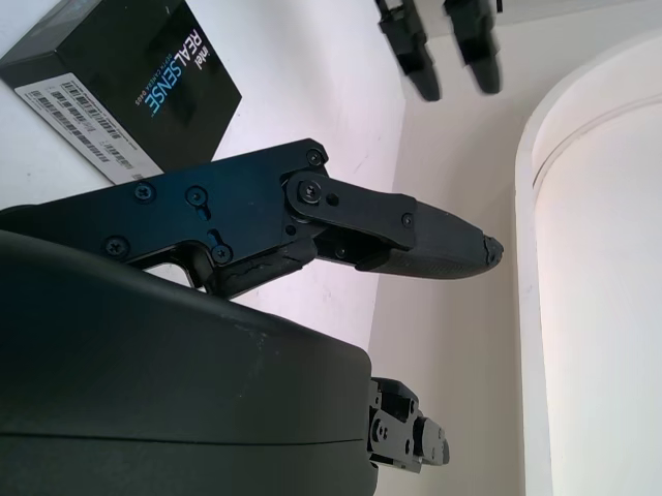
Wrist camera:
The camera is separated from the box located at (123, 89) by 194 mm.
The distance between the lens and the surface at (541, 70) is 916 mm.
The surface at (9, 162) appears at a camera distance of 181 mm.
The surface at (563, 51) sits 920 mm from the camera.
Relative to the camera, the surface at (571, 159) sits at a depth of 807 mm.
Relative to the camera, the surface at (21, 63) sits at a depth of 172 mm.
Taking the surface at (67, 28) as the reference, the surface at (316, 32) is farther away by 344 mm.
